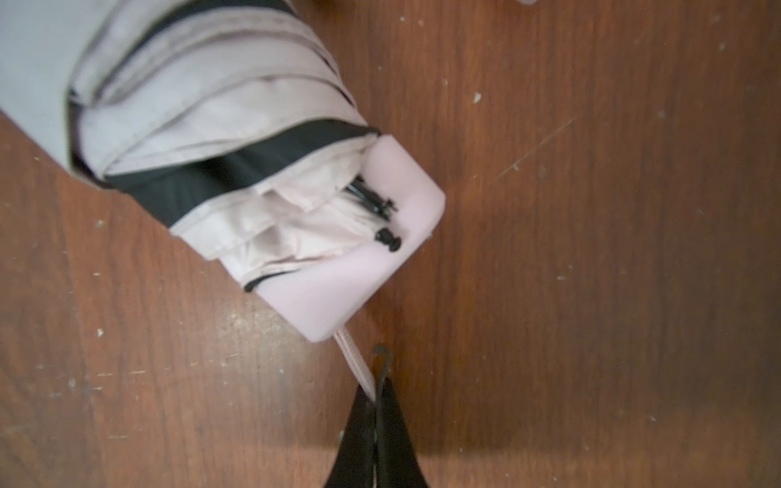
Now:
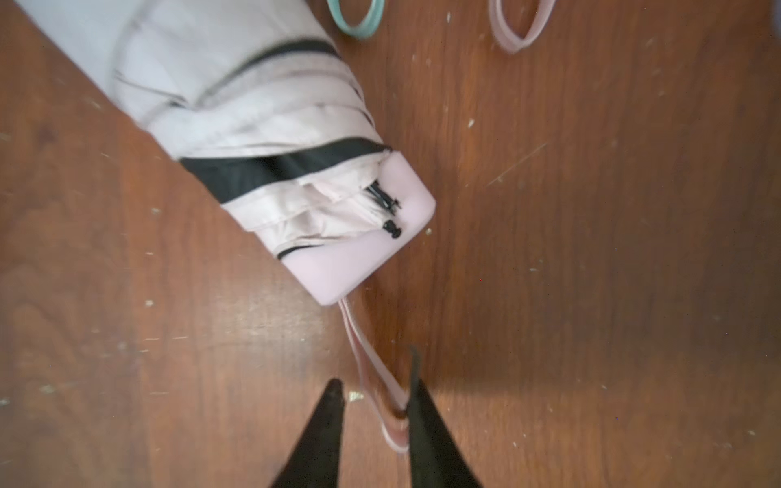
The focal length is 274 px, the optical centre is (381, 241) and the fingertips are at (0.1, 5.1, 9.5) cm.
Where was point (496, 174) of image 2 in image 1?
[510, 160]
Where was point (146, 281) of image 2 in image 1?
[95, 307]
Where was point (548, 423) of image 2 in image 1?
[584, 463]
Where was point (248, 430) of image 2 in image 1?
[224, 478]
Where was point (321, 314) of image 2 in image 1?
[302, 340]
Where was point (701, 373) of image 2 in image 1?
[775, 402]
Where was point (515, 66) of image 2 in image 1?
[531, 22]
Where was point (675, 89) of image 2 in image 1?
[740, 40]
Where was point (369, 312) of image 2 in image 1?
[360, 337]
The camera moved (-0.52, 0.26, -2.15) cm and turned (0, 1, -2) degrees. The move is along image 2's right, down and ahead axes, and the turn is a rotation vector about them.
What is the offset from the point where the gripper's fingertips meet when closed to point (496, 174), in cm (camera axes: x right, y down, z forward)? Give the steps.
Same point in image 1: (510, 160)
Lens distortion: small
Without the rotation = (510, 160) rotated by (0, -1, 2) degrees = (507, 165)
Parallax in x = 507 - 496 = 11 px
Pixels from centre = 507 - 381 = 126 px
Depth = (focal length × move right - pixels from centre × move ahead) / parallax = (274 × (-0.52) - 126 × (-2.15)) / 11 = (-142.48 - (-270.9)) / 11 = 128.42 / 11 = 11.7 cm
Right of the camera ≈ 4.9 cm
Down from the camera ≈ -2.7 cm
From the fingertips = (right, down, depth) - fingertips = (4.9, -2.7, 11.7) - (0.1, 5.1, 9.5) = (4.8, -7.8, 2.2) cm
Between the fingers? no
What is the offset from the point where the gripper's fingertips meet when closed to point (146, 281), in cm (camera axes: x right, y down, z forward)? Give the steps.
Same point in image 1: (95, 307)
Lens distortion: small
Without the rotation = (95, 307) rotated by (0, -1, 2) degrees = (83, 298)
Parallax in x = 83 - 146 = -63 px
Pixels from centre = 83 - 381 = -298 px
Depth = (focal length × move right - pixels from centre × move ahead) / parallax = (274 × (-0.52) - (-298) × (-2.15)) / (-63) = (-142.48 - 640.7) / (-63) = -783.18 / (-63) = 12.4 cm
Right of the camera = (x - centre x) × depth / focal length = (146 - 381) × 12.4 / 274 = -10.6 cm
Down from the camera = (y - centre y) × depth / focal length = (281 - 241) × 12.4 / 274 = 1.8 cm
From the fingertips = (right, down, depth) - fingertips = (-10.6, 1.8, 12.4) - (0.1, 5.1, 9.5) = (-10.7, -3.3, 2.9) cm
Between the fingers? no
